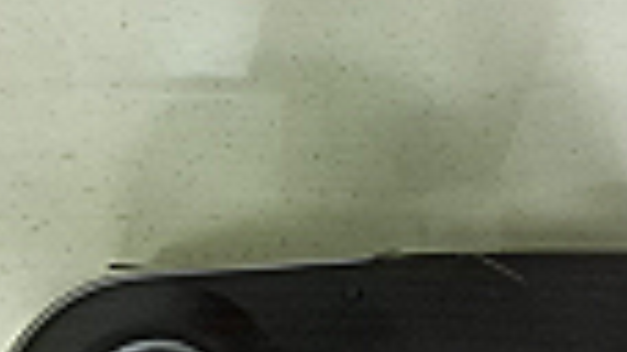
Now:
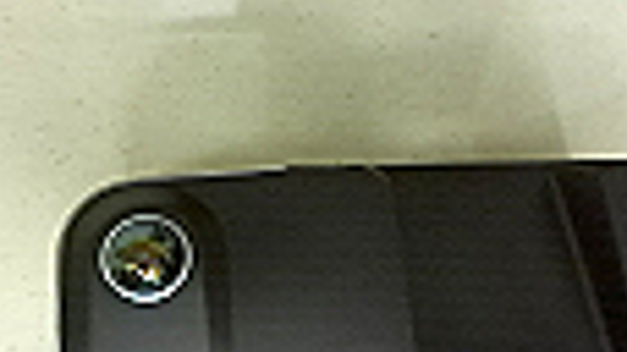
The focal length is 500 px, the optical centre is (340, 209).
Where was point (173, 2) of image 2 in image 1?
[193, 44]
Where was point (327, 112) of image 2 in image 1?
[369, 178]
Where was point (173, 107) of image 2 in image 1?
[185, 165]
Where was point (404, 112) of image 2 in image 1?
[459, 181]
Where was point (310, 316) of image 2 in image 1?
out of view
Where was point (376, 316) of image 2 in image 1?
out of view
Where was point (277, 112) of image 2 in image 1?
[311, 176]
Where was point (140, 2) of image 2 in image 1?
[154, 42]
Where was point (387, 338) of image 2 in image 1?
out of view
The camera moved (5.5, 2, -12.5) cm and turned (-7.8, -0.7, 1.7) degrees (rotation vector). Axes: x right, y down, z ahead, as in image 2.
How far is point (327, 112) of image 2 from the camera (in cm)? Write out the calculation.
Same point in image 1: (369, 178)
Lens distortion: small
Without the rotation = (369, 178) rotated by (7.8, 0.7, -1.7) degrees = (374, 108)
Shift in x = 374 - 327 = 47 px
Pixels from centre = 374 - 340 = 34 px
Depth = (focal length · move right - pixels from centre · move ahead) / shift = (500 · 5.5 - 34 · (-12.5)) / 47 = (2750 - (-425)) / 47 = 3175 / 47 = 67.6 cm
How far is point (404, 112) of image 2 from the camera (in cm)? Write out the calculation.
Same point in image 1: (459, 181)
Lens distortion: small
Without the rotation = (459, 181) rotated by (7.8, 0.7, -1.7) degrees = (466, 108)
Shift in x = 466 - 404 = 62 px
Pixels from centre = 466 - 340 = 126 px
Depth = (focal length · move right - pixels from centre · move ahead) / shift = (500 · 5.5 - 126 · (-12.5)) / 62 = (2750 - (-1575)) / 62 = 4325 / 62 = 69.8 cm
